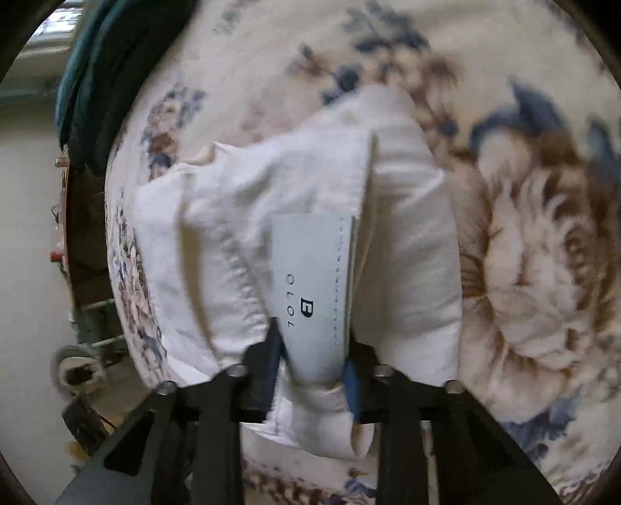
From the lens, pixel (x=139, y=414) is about 0.049 metres away.
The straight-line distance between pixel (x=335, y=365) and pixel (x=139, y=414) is 0.074 metres.
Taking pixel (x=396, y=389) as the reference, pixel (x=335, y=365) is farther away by 0.024 metres.
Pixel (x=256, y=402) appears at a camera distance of 0.065 metres.
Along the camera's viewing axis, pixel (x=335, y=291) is 0.082 metres out.
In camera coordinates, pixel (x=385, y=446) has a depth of 0.047 metres.
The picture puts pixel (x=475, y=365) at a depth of 0.102 metres.
